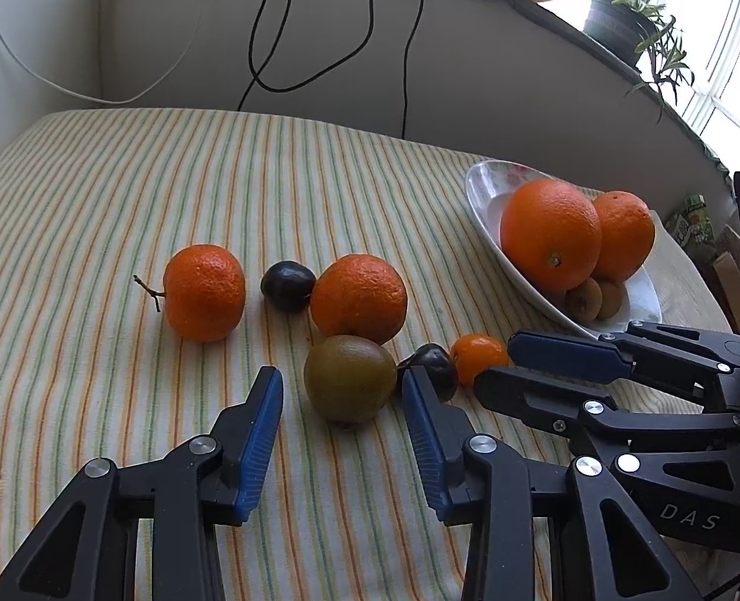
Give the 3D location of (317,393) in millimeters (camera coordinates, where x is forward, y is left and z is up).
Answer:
(118, 17, -31)

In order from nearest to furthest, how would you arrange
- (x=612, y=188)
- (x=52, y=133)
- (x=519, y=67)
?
(x=52, y=133), (x=519, y=67), (x=612, y=188)

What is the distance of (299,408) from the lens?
0.422 ft

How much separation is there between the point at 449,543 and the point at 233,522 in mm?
83

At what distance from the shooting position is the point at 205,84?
32.7 centimetres

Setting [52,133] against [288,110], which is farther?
[288,110]

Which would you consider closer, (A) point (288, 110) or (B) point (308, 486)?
(B) point (308, 486)

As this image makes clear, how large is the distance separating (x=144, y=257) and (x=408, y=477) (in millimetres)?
150

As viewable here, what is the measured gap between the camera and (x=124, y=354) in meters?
0.117

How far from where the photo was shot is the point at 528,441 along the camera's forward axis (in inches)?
5.73

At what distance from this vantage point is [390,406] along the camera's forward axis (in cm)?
14.0

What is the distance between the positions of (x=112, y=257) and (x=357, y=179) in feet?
0.529

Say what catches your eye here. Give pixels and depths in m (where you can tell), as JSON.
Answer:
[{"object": "green-brown kiwi", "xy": [350, 378], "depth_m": 0.118}, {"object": "potted plant", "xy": [622, 23]}]

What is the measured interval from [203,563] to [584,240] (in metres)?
0.202

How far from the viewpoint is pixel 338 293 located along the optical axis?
13.2 cm

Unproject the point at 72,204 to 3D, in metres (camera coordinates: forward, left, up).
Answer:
(0.150, 0.168, 0.053)

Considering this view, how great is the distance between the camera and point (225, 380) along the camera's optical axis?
0.127m

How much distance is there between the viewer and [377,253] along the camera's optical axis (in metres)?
0.197
